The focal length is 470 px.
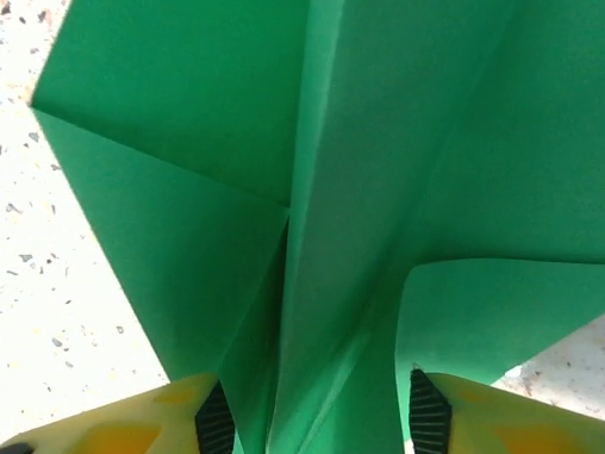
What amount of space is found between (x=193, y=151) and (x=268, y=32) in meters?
0.028

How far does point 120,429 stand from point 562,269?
8.5cm

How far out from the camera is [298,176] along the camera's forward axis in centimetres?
8.8

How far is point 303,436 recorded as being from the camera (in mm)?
106

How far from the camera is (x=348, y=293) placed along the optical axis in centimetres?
9.2

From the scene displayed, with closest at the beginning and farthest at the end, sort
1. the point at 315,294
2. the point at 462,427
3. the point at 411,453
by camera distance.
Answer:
the point at 462,427, the point at 315,294, the point at 411,453

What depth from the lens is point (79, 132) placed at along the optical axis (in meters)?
0.099

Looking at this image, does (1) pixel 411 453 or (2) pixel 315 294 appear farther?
(1) pixel 411 453

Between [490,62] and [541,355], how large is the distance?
0.064m

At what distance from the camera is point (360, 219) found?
8.4 cm

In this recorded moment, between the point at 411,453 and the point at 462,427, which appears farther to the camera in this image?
the point at 411,453

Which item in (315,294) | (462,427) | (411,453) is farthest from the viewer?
(411,453)

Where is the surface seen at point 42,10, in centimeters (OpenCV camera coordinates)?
(-5.7, -4.8, 10.2)

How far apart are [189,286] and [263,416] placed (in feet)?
0.111

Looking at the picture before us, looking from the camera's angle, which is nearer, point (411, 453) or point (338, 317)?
point (338, 317)

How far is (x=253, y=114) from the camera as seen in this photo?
0.093m

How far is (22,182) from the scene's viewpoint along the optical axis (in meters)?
0.118

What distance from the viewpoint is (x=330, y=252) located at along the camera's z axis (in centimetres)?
8.5

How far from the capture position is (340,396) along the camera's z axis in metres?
0.105

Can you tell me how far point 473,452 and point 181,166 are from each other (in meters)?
0.074

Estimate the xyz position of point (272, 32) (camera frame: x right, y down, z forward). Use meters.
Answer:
(-0.006, -0.037, 0.088)

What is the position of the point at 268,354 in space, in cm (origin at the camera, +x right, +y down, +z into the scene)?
(-0.7, 2.8, 10.2)

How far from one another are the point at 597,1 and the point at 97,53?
93 millimetres
